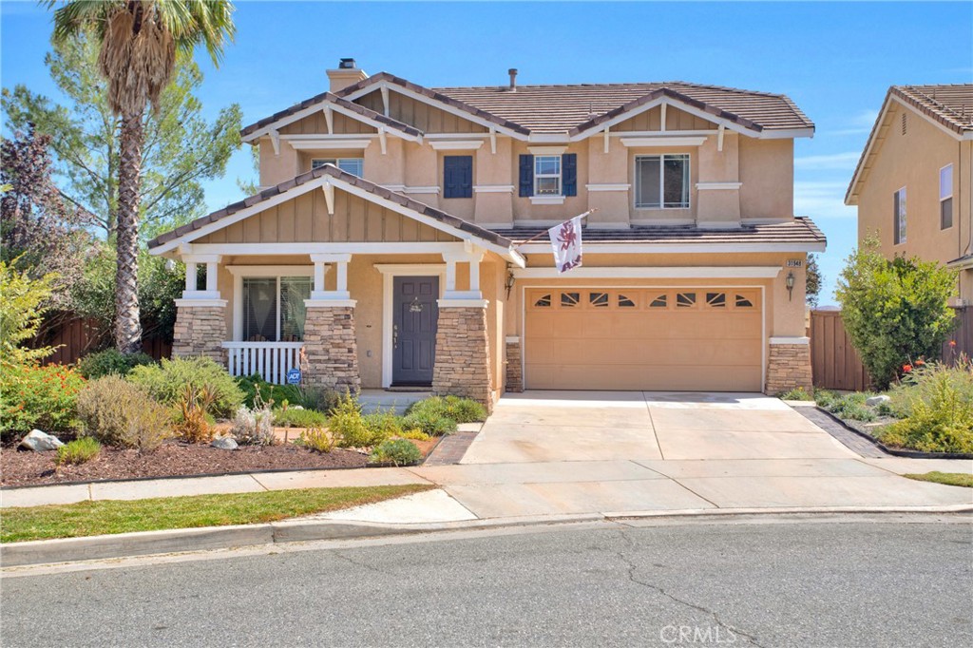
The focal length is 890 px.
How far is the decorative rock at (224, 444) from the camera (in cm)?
1157.0
